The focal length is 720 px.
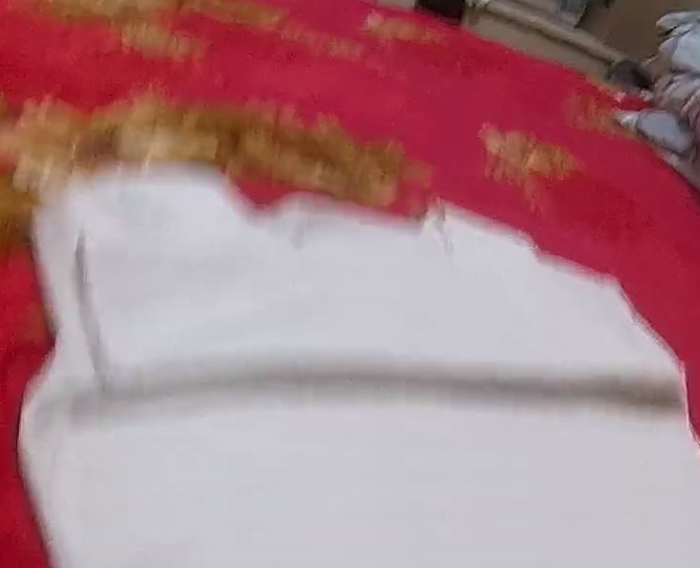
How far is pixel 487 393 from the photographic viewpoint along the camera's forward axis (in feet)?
1.454

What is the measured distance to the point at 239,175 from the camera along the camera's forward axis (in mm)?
616

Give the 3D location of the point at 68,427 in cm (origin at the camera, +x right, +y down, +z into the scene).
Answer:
(-13.2, 6.6, 31.4)

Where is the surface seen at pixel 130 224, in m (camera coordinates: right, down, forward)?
(-0.138, -0.041, 0.445)

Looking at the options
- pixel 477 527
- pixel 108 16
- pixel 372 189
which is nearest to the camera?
pixel 477 527

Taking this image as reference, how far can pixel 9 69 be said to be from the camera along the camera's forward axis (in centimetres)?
68.3

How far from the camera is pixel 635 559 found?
1.271 ft

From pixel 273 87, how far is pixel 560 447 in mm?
579

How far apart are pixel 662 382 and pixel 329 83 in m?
0.599

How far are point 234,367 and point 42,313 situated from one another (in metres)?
0.115

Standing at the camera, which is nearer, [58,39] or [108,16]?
[58,39]

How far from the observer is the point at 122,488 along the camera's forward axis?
0.980ft

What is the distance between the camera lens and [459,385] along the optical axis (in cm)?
43.6

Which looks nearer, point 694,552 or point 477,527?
point 477,527

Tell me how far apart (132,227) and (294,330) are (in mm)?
127

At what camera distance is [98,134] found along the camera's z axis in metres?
0.603

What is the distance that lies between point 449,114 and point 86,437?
2.690 ft

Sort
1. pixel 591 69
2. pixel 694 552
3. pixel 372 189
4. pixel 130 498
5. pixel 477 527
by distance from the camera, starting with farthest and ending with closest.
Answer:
pixel 591 69, pixel 372 189, pixel 694 552, pixel 477 527, pixel 130 498

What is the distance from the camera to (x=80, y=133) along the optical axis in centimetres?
59.6

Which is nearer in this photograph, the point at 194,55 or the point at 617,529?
the point at 617,529

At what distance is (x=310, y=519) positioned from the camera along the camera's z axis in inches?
12.78

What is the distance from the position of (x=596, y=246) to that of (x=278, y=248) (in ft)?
1.521

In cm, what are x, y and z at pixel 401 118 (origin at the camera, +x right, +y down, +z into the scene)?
(7.1, -21.4, 91.2)
